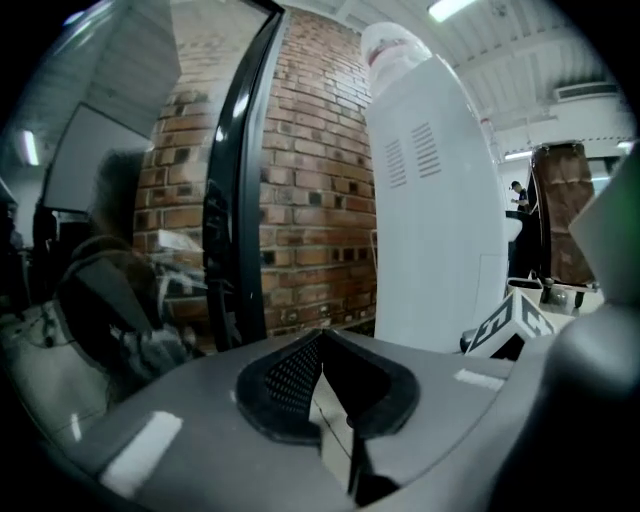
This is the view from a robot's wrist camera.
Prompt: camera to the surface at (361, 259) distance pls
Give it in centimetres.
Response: Roughly 54.9 cm from the viewpoint.

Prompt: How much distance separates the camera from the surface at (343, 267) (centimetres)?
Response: 51.7 cm or so.

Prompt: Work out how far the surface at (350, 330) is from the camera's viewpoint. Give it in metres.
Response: About 0.520 m from the camera.

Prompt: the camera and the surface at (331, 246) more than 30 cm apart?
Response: Yes

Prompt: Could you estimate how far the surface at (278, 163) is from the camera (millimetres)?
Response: Approximately 409 mm.

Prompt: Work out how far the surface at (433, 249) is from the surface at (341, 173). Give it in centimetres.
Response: Around 40.5 cm.

